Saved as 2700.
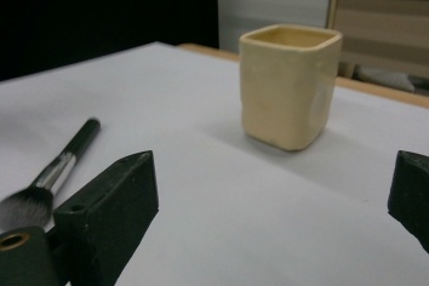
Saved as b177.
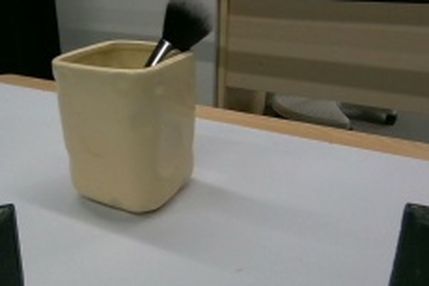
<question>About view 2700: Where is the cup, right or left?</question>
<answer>right</answer>
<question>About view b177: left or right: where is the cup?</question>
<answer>left</answer>
